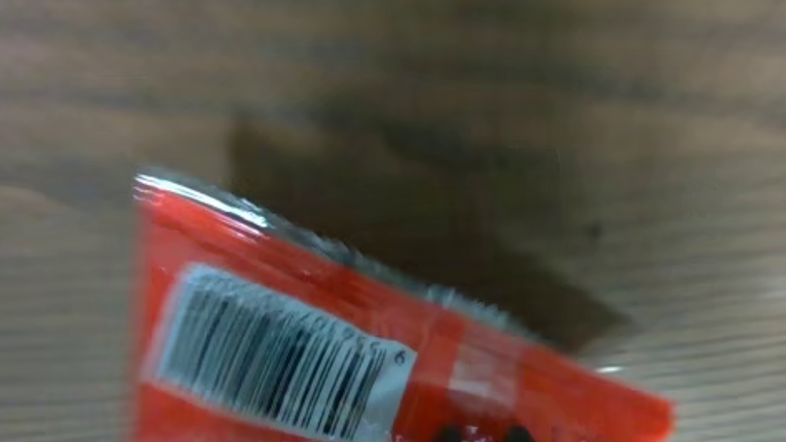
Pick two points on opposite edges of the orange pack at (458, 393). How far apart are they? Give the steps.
Physical span ≈ 10.5 cm
Edge pixels: (135, 367), (668, 410)
Apparent span = √((668 - 135)² + (410 - 367)²) = 535 px
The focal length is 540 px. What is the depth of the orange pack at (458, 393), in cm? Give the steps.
Depth = focal length × physical span / apparent span = 540 × 10.5 / 535 = 10.6 cm
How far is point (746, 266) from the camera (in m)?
0.139
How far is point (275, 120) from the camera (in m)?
0.127
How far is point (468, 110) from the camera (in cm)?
13.0
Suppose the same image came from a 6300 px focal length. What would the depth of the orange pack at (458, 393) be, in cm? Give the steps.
Depth = focal length × physical span / apparent span = 6300 × 10.5 / 535 = 123.6 cm
